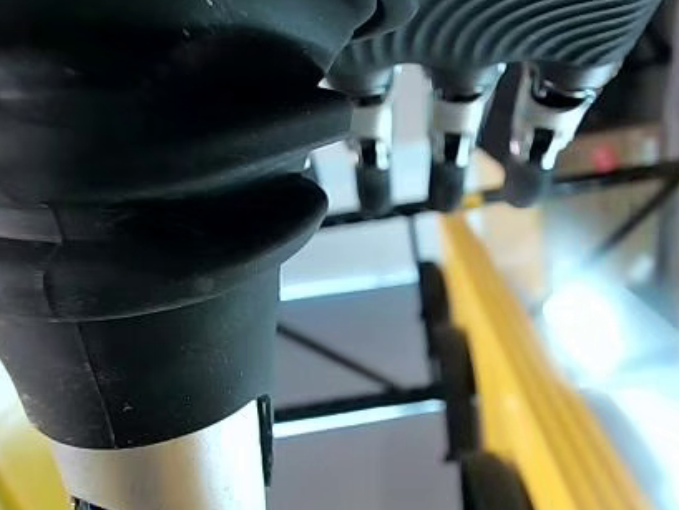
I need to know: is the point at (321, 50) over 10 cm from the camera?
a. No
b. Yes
a

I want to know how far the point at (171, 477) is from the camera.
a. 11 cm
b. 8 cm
b

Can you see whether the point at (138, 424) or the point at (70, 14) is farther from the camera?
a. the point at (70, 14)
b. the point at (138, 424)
b

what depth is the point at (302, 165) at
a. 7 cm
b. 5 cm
a

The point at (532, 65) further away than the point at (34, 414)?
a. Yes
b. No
a

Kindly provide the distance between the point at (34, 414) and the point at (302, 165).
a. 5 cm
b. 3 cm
a

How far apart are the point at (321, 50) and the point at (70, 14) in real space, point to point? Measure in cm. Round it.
3 cm

